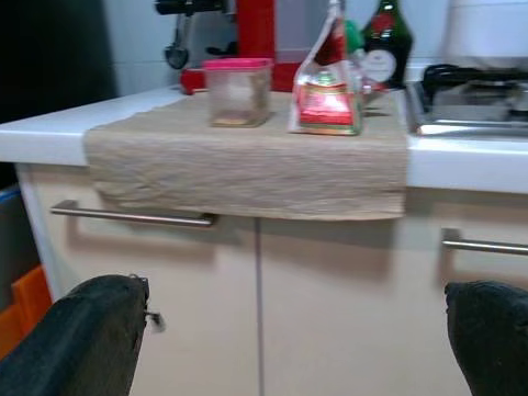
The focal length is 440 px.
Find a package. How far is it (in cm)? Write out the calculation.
Position in the image: (325, 109)
Edges: (325, 22), (325, 134)
Size in the image = 134 - 22 = 112 px
True size ≈ 10.1 cm
Distance = focal length × true size / size in the image = 440 × 10.1 / 112 = 39.7 cm
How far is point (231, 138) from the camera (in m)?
0.432
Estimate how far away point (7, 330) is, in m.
0.576
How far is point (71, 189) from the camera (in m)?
0.516
